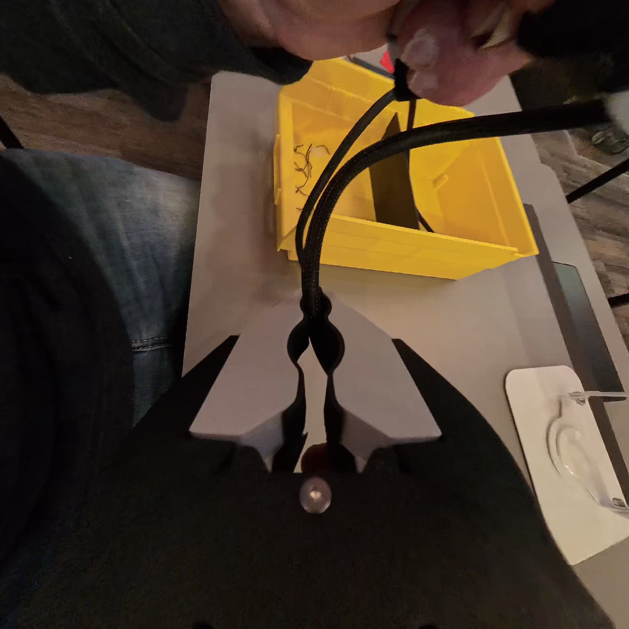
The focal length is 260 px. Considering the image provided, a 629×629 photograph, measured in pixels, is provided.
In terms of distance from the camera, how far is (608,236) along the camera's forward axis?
7.126 ft

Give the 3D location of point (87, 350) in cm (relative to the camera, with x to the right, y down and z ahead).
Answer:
(-18.3, 2.9, 21.3)

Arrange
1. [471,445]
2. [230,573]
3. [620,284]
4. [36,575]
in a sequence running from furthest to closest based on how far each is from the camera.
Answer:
1. [620,284]
2. [36,575]
3. [471,445]
4. [230,573]

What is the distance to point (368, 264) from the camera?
324mm

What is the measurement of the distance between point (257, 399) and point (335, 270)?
0.899ft

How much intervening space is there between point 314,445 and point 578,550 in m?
0.36

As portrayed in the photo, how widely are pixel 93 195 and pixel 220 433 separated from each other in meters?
0.32

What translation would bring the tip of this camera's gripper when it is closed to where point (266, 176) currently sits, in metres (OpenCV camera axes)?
(-0.062, -0.164, 0.188)

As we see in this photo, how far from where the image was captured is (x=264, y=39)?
10.0 cm

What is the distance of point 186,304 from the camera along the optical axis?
304 millimetres

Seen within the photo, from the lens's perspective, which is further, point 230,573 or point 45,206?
point 45,206

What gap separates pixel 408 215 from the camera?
311mm

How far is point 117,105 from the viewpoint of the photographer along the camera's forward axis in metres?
1.05

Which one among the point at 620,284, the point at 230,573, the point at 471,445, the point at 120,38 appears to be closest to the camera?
the point at 230,573

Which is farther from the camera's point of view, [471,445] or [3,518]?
[3,518]

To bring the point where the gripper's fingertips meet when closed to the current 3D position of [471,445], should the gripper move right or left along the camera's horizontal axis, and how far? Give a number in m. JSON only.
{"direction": "right", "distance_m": 0.037}

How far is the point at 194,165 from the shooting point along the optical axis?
1.09m

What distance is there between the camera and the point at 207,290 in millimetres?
271

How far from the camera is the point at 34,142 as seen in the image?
2.964ft

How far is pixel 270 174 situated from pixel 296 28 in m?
0.27

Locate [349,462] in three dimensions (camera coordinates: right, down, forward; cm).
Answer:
(3.1, 12.9, 22.9)

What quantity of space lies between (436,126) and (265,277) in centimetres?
22.5

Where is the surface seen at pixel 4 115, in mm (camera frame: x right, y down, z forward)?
(-1055, -675, 897)

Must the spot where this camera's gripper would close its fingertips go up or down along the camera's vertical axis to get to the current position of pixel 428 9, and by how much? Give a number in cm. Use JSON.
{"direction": "up", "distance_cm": 6.3}

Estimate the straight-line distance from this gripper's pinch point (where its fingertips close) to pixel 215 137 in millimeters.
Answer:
301

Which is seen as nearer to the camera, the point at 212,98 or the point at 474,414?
the point at 474,414

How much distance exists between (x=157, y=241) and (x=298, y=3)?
0.894 ft
